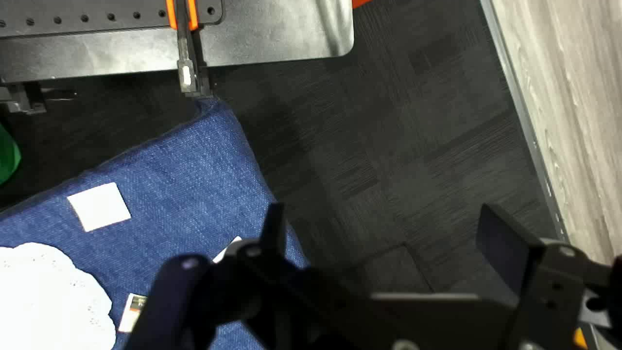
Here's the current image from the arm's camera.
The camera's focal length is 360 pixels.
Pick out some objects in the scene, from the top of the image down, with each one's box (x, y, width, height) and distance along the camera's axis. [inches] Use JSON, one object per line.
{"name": "black orange clamp", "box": [166, 0, 45, 98], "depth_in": 17.1}
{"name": "green object", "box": [0, 124, 21, 60], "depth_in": 43.5}
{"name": "white paper square", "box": [68, 183, 63, 49], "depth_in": 20.3}
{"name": "white paper doily", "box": [0, 243, 116, 107], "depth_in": 20.6}

